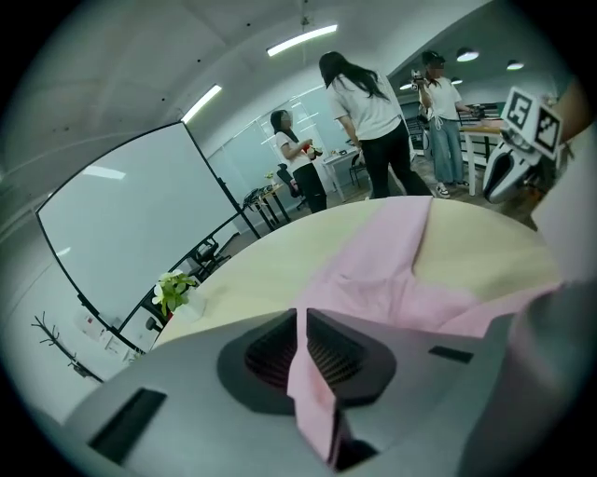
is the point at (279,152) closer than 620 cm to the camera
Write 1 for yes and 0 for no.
1
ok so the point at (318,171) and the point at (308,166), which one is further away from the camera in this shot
the point at (318,171)
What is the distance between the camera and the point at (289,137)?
about 141 cm
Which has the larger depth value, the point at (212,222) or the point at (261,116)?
the point at (261,116)
